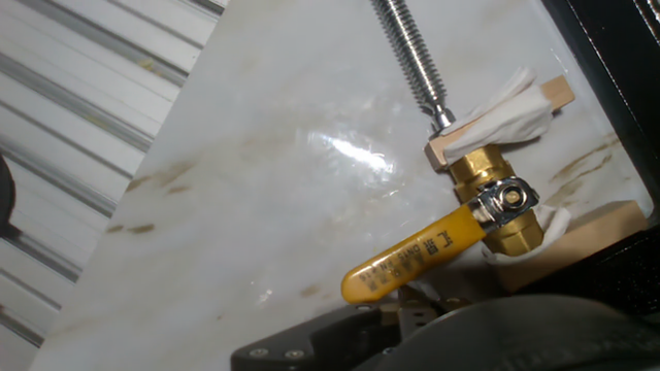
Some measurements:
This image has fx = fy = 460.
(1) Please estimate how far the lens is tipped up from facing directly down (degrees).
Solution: 8
